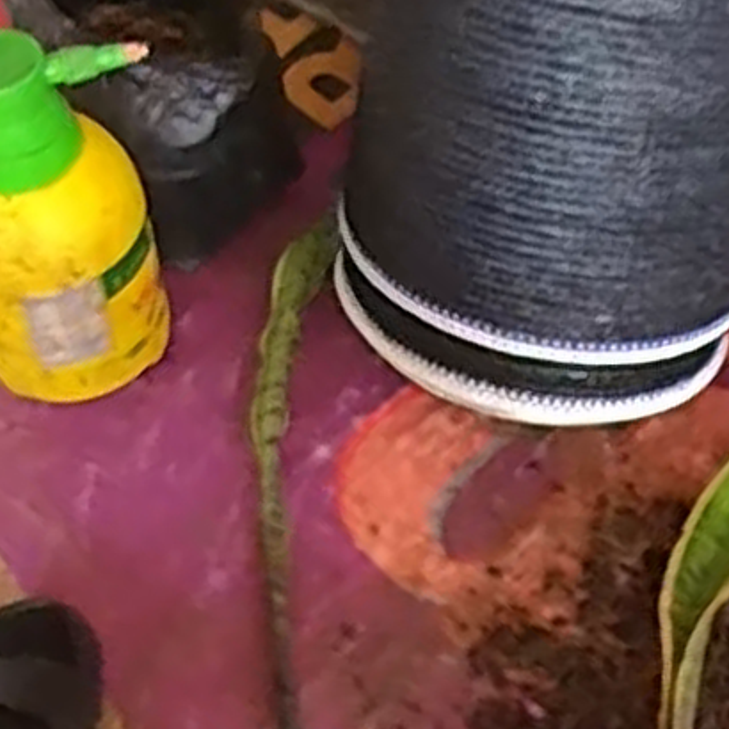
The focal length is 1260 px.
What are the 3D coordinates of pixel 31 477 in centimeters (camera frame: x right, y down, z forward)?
(-21.9, 7.4, 81.8)

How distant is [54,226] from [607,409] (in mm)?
346

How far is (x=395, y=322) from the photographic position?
2.559ft

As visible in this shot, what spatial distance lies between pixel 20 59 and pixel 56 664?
1.122 ft

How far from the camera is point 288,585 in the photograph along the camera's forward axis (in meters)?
0.774

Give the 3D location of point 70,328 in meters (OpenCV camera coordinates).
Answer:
(-0.181, -0.022, 0.763)

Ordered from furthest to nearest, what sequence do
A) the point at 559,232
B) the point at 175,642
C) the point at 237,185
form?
the point at 237,185 > the point at 175,642 > the point at 559,232

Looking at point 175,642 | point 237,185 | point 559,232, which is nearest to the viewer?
point 559,232

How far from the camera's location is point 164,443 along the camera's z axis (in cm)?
83.1

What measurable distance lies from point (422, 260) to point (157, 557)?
255mm

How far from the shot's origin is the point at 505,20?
0.627 metres

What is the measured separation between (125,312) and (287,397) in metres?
0.124

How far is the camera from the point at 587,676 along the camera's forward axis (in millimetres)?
761

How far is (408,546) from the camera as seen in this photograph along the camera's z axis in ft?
2.650

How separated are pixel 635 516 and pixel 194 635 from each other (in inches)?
11.21

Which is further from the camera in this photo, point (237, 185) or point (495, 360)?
point (237, 185)

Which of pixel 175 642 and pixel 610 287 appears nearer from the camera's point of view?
pixel 610 287

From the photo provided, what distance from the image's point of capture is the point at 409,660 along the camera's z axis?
76.7cm

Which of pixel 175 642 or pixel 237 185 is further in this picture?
pixel 237 185

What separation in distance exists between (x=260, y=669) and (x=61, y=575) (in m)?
0.146

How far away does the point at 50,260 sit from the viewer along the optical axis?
28.56 inches

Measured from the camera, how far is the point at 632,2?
0.607 metres

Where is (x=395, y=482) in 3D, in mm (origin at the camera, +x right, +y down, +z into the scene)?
(19, 76, 827)
